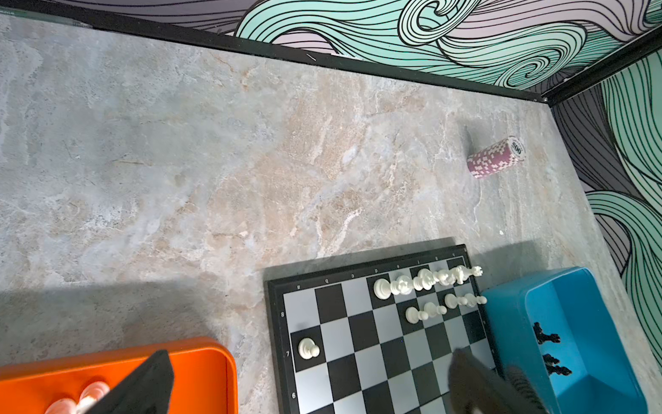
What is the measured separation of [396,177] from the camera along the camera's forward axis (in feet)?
1.34

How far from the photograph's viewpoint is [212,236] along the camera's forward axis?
0.27m

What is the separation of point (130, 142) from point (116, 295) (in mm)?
131

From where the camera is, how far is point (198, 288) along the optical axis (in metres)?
0.26

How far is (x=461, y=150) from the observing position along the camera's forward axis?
49.5cm

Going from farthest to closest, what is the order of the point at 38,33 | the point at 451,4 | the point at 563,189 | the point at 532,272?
the point at 563,189 > the point at 532,272 > the point at 451,4 > the point at 38,33

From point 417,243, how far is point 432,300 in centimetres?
7.0

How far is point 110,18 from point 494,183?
23.21 inches

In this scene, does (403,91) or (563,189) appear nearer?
(403,91)

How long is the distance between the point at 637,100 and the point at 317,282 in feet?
2.53

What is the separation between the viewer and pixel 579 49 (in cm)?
60.8

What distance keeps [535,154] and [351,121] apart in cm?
42.9

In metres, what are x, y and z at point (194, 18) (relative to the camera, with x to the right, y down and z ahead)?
(-0.169, -0.218, 0.335)

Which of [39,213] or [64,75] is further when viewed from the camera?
[64,75]

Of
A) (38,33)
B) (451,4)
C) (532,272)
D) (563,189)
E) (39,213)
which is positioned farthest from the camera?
(563,189)

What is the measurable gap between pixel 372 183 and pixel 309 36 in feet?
0.72

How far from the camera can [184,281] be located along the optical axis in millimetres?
253

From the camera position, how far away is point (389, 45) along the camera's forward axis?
0.46m

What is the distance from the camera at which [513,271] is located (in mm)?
468

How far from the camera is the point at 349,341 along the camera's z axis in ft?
0.96

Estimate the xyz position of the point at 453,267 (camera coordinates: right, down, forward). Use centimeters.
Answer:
(15.7, 7.2, 38.8)

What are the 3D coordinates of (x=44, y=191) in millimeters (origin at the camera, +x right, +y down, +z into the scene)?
(-238, -12, 221)
